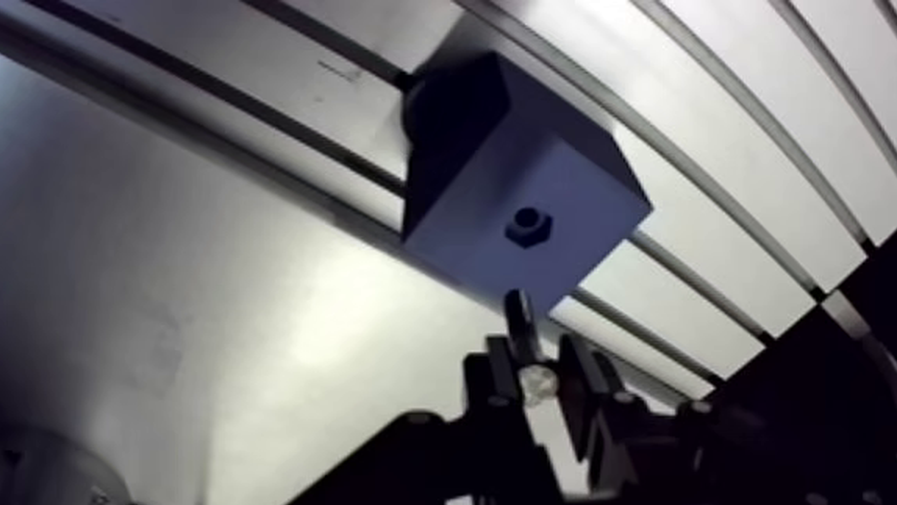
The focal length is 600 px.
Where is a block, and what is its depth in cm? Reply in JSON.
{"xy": [564, 163], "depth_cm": 21.6}
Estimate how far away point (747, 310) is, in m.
0.355
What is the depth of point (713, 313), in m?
0.358
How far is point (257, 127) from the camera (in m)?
0.283
